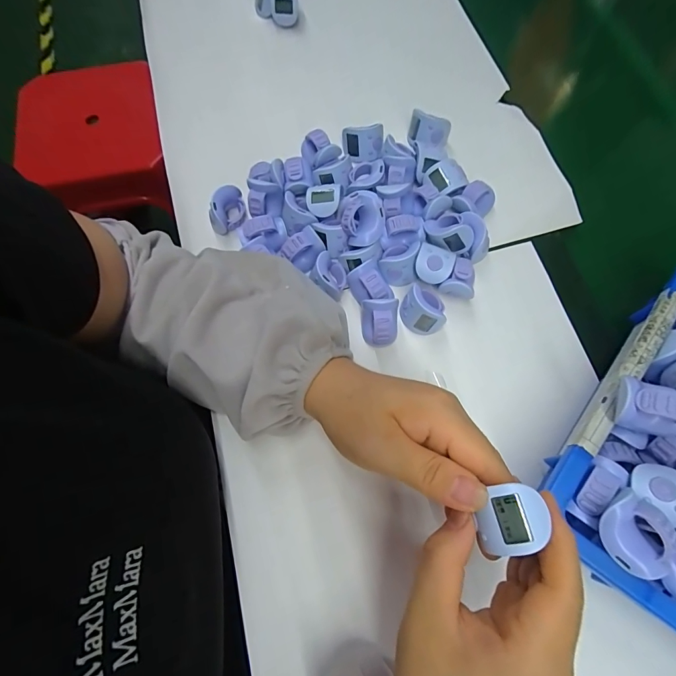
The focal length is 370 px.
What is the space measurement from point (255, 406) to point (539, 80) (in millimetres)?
1942

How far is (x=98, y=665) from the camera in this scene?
0.169m

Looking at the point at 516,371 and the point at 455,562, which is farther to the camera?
the point at 516,371

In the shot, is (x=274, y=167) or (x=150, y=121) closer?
(x=274, y=167)

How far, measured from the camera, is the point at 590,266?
1.663m

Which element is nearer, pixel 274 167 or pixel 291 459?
pixel 291 459

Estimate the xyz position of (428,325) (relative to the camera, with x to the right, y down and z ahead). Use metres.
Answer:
(0.074, -0.010, 0.304)

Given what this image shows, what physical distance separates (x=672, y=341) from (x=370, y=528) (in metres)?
0.245

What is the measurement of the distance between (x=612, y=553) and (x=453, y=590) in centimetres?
10.0

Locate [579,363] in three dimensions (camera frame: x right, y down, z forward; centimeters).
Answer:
(20.5, 2.1, 30.8)

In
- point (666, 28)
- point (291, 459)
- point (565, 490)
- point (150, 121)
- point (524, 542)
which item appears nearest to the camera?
point (524, 542)

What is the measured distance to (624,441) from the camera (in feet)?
0.790

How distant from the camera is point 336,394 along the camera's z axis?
0.710 ft

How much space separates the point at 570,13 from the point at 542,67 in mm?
215

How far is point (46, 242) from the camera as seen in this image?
0.812ft

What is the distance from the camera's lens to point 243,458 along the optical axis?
29.4 centimetres

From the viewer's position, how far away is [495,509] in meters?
0.176

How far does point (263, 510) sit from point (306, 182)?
0.917 ft

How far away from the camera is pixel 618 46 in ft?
4.263

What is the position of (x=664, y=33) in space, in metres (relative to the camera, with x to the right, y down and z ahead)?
(1.067, -0.994, 1.181)

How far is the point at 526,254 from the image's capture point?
0.337 meters

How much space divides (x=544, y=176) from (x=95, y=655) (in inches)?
18.53

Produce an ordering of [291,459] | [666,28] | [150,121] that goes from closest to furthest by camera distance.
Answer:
[291,459]
[150,121]
[666,28]
